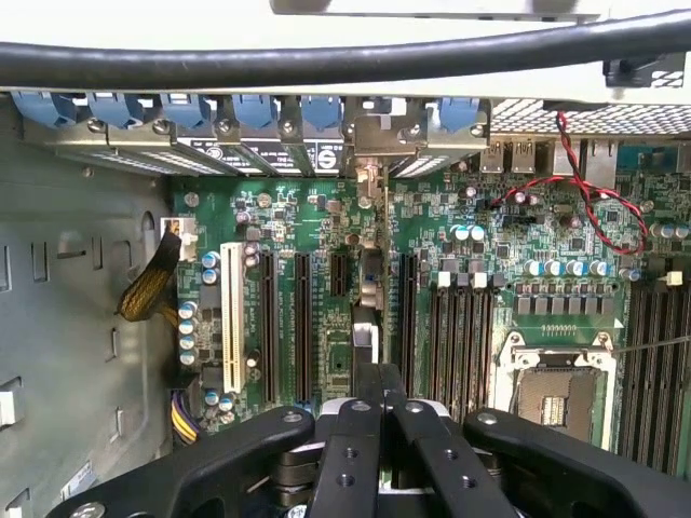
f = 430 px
quick check: the CPU socket at <552, 394> or the gpu at <365, 331> closer to cam? Answer: The gpu.
What's the camera's distance to pixel <666, 366>? Answer: 26.3 cm.
What distance is pixel <87, 214> from the camera at? Answer: 17.3 cm.
Which is farther out, pixel <119, 270> or pixel <685, 244>? Answer: Pixel <685, 244>.
